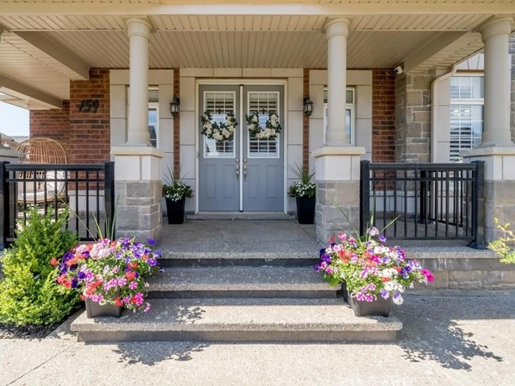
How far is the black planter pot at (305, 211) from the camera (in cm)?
420.3
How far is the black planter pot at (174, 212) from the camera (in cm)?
428.5
